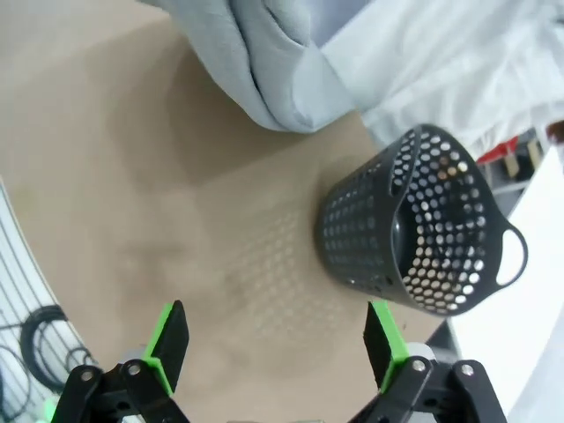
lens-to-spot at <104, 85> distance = 40.9 centimetres
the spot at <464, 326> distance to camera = 68.1 centimetres
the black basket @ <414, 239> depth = 57.8 centimetres
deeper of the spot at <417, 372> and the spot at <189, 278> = the spot at <189, 278>
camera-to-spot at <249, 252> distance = 47.4 centimetres
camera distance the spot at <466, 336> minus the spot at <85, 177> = 29.2 centimetres
